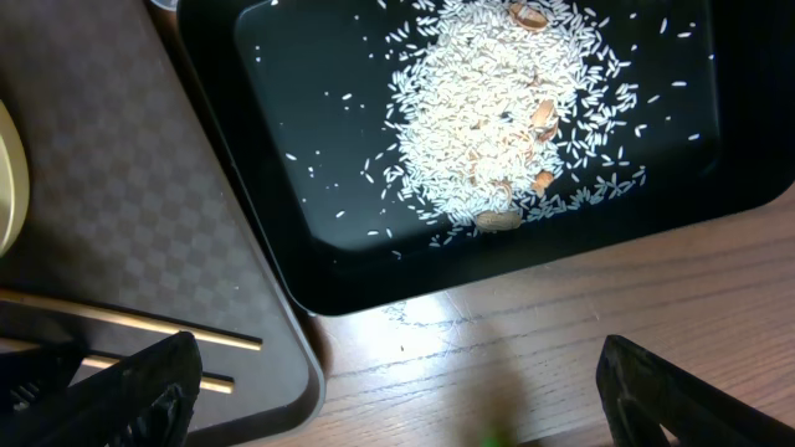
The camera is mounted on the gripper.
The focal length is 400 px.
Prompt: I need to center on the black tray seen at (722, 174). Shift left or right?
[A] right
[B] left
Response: A

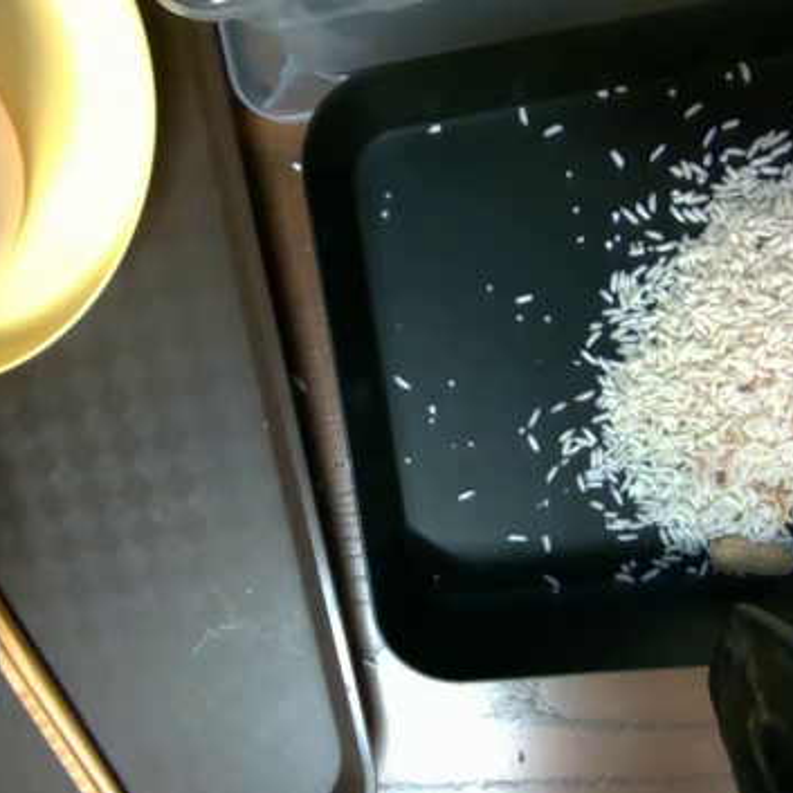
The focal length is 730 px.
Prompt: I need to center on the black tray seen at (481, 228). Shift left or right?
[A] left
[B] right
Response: B

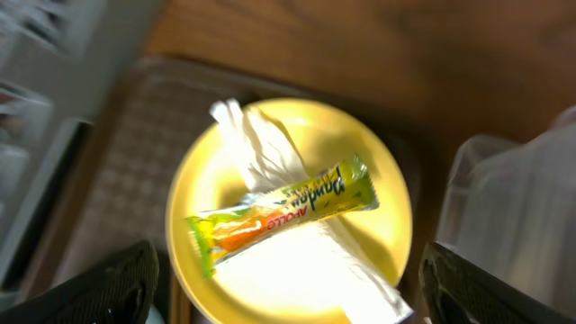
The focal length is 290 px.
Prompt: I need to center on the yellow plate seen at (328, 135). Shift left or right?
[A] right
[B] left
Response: A

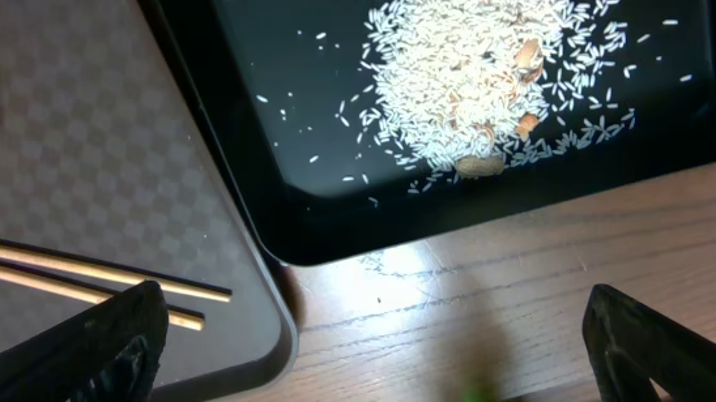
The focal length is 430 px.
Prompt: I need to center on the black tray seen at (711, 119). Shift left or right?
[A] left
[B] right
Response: B

